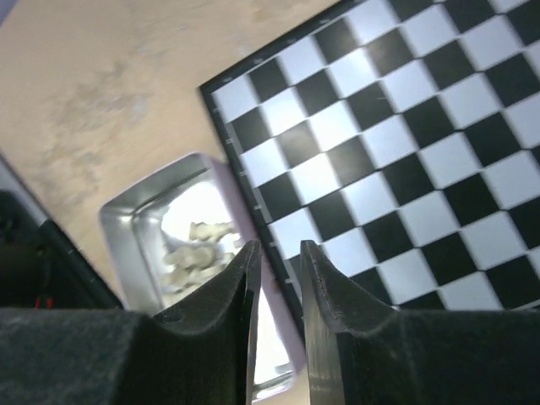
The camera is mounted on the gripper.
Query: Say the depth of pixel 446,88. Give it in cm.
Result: 26.7 cm or so.
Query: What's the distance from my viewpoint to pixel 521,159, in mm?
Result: The depth is 246 mm.
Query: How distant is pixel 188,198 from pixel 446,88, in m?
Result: About 0.232 m.
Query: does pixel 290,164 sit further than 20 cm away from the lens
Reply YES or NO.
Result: YES
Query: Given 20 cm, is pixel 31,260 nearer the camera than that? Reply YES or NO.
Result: NO
